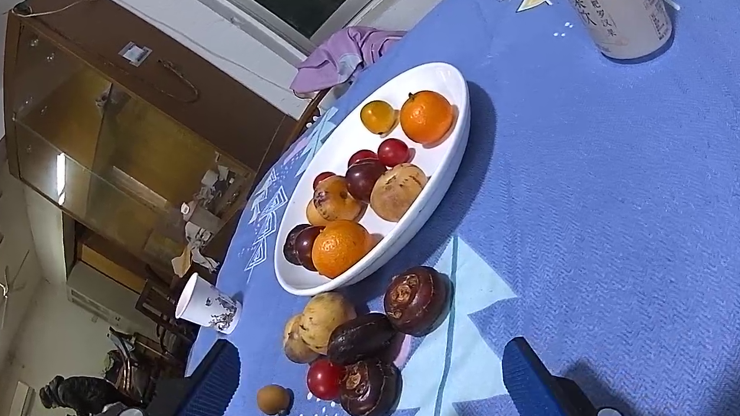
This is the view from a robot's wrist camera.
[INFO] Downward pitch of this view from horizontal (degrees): 27
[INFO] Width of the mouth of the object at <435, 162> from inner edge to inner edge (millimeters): 248
